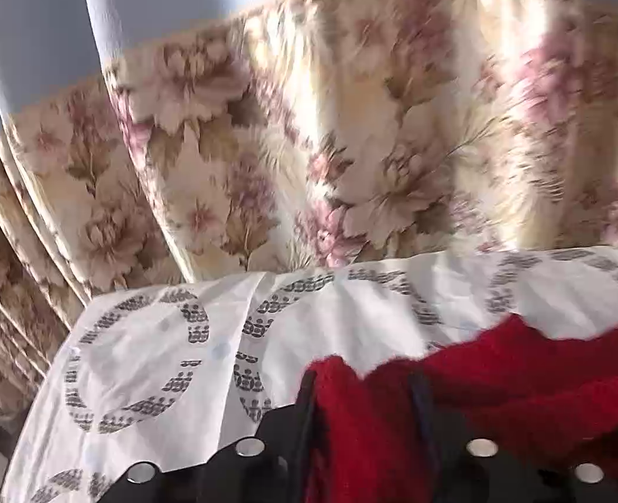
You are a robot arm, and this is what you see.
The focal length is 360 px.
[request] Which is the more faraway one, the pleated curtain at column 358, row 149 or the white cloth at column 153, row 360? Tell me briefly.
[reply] the pleated curtain
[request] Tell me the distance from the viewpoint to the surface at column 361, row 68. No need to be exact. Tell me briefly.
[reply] Roughly 34 centimeters from the viewpoint.
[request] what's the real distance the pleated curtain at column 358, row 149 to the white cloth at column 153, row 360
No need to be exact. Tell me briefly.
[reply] Just about 29 centimeters.
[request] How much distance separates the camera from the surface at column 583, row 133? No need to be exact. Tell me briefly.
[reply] Estimated at 41 centimeters.
